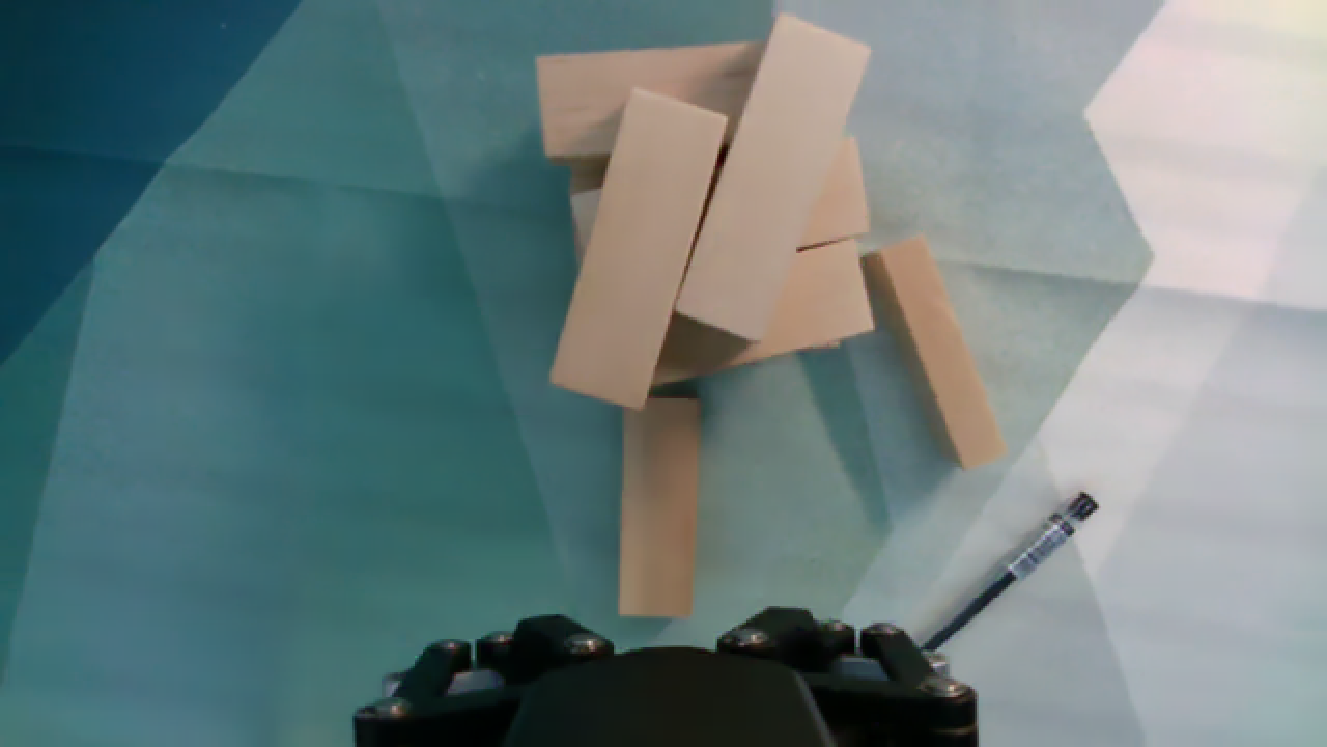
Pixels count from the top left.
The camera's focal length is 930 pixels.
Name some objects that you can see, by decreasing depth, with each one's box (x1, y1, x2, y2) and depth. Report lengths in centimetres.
- black pen: [923, 494, 1099, 652], 34.8 cm
- wooden block: [620, 398, 701, 616], 32.5 cm
- wooden block: [863, 237, 1008, 469], 31.1 cm
- wooden block: [655, 239, 875, 384], 26.3 cm
- wooden block: [570, 137, 869, 259], 25.8 cm
- wooden block: [537, 42, 763, 162], 25.5 cm
- wooden block: [552, 91, 726, 409], 24.2 cm
- wooden block: [676, 15, 869, 340], 24.1 cm

